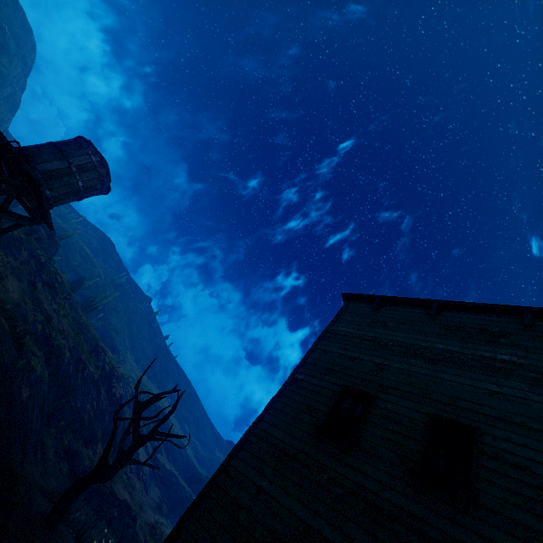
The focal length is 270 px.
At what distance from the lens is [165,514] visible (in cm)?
3128

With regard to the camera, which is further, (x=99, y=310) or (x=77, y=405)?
(x=99, y=310)

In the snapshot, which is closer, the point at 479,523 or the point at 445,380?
the point at 479,523

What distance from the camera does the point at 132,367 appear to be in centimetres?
5522

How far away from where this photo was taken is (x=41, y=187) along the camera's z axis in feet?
32.8

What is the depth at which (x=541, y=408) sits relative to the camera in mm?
5215

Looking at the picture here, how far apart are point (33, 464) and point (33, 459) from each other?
22 centimetres

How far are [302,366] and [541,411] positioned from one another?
5.17m

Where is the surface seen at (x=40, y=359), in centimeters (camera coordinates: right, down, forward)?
(-1441, 547, 1692)

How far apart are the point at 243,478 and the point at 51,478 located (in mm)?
16045

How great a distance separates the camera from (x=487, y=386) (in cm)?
591

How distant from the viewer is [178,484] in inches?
1564

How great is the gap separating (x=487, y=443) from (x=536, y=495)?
86 centimetres

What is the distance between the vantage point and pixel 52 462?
15.6 meters

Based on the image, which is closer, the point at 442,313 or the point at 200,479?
the point at 442,313

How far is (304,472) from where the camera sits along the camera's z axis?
5504 mm

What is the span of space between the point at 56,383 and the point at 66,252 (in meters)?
42.9

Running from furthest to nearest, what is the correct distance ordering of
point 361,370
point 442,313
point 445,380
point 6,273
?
point 6,273, point 442,313, point 361,370, point 445,380

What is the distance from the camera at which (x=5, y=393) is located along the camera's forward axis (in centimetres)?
1061

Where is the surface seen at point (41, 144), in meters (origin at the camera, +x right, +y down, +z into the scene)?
(-9.44, -5.20, 11.12)

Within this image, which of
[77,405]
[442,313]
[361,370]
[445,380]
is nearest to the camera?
[445,380]

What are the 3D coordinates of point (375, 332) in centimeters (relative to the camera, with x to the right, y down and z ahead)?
(327, 191, 853)

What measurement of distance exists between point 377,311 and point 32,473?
1707 centimetres
